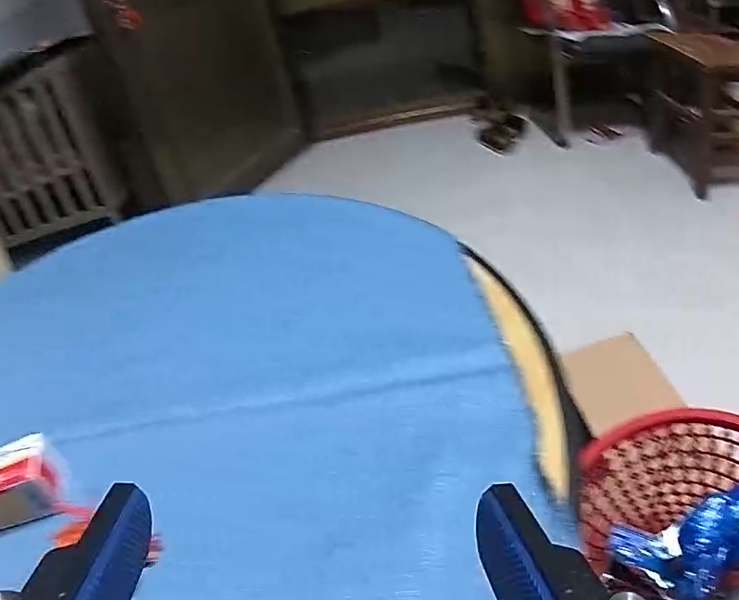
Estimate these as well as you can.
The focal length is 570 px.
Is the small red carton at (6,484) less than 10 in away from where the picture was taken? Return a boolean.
false

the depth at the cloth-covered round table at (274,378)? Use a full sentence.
The cloth-covered round table at (274,378) lies at roughly 17.7 in from the camera.

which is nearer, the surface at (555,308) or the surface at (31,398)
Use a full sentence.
Depth-wise, of the surface at (555,308) and the surface at (31,398), the nearer is the surface at (31,398).

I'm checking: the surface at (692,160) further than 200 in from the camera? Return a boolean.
false

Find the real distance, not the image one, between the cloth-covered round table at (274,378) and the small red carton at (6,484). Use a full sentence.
Measured in 3D, the distance from the cloth-covered round table at (274,378) to the small red carton at (6,484) is 9.0 in.

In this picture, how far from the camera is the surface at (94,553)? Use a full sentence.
From where the picture was taken, the surface at (94,553) is about 3.2 in away.

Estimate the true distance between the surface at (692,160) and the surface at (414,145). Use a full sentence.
The direct distance between the surface at (692,160) and the surface at (414,145) works out to 46.1 in.

